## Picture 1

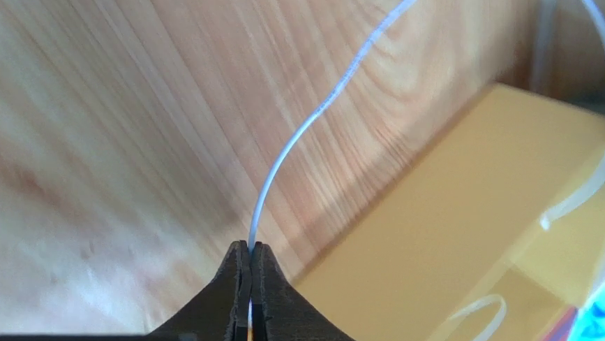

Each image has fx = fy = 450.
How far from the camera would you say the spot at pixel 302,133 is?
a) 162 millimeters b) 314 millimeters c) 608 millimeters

a

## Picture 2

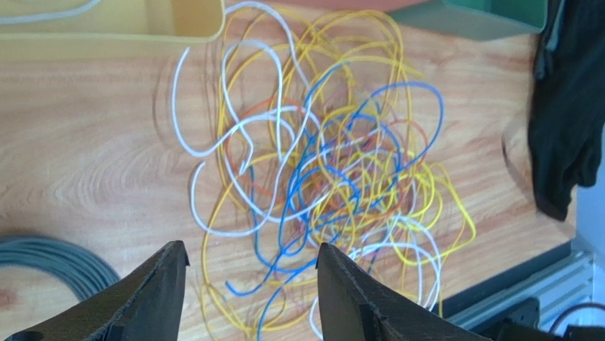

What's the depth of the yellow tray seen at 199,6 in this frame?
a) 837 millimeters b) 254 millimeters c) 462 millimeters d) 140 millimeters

b

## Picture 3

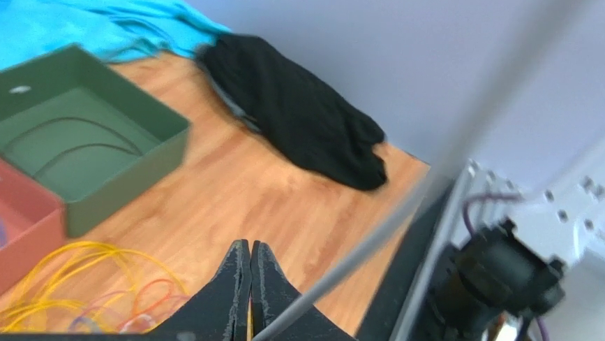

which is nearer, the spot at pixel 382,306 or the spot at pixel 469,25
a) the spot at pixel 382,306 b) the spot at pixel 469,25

a

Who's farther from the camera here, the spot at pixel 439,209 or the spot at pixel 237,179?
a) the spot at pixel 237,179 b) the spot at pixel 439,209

b

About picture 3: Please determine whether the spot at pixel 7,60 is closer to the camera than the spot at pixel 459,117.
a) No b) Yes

b

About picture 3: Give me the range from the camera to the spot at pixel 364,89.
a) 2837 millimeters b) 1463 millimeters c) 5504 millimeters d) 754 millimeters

d

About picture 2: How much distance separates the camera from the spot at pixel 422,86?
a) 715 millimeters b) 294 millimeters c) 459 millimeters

c

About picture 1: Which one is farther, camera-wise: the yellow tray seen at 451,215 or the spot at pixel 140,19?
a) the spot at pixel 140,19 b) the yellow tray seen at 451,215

b

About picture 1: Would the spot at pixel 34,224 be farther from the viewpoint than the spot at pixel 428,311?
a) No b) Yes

a

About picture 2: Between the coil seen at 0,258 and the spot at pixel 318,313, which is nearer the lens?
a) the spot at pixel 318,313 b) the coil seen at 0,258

b

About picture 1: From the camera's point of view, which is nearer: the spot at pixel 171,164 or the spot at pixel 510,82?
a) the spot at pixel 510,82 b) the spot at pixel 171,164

b

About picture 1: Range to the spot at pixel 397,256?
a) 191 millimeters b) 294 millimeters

a

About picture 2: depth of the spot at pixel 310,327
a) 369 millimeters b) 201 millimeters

a

